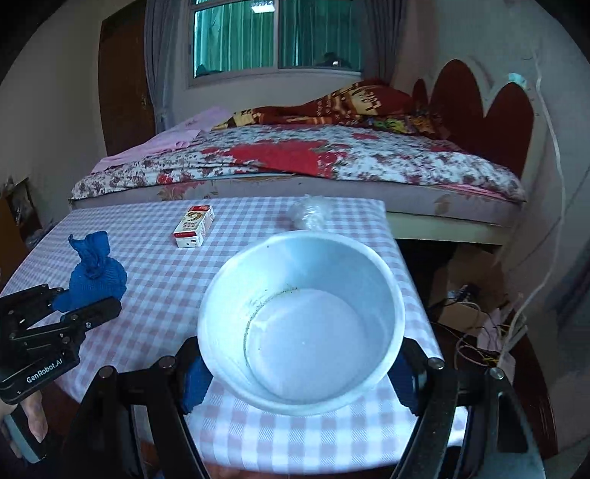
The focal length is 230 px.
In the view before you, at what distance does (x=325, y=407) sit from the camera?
0.06m

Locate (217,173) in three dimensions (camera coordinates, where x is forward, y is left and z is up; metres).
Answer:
(0.620, 0.222, 0.190)

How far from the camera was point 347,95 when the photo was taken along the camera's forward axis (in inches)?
55.50

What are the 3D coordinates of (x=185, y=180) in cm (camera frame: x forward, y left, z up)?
(62.4, 32.8, 18.0)

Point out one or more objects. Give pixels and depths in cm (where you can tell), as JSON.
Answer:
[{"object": "table", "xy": [108, 228]}, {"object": "red patterned blanket", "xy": [357, 102], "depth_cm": 119.7}, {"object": "blue cup", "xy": [301, 326], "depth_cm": 11.3}, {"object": "curtained window", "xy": [275, 32]}, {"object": "scalloped headboard", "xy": [486, 107]}, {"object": "bed", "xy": [373, 160], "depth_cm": 60.2}]

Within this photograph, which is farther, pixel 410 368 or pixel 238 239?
pixel 238 239

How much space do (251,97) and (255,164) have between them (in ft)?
4.91

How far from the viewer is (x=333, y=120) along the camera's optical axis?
1.27 meters

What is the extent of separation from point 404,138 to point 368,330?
116.9 cm

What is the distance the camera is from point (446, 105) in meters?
1.05

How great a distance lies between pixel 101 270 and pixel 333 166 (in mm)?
575

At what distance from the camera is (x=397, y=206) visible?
0.64 m

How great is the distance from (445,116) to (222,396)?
1660mm

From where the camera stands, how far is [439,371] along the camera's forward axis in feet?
0.20

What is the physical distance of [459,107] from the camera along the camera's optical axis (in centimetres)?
91.5

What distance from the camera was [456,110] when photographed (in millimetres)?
953

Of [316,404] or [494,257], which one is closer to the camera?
[316,404]

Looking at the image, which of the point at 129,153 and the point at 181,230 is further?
the point at 129,153
